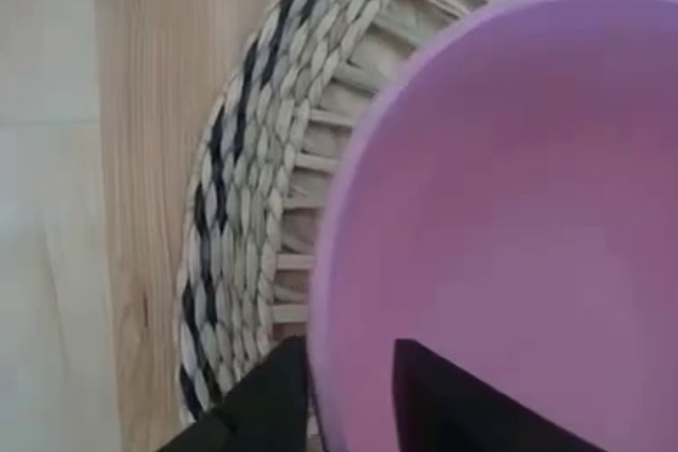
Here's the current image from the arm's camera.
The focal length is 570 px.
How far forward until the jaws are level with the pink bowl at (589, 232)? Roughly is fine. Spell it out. Five centimetres
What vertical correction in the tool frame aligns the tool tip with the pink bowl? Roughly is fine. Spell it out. Up one centimetre
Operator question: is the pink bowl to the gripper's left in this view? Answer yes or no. No
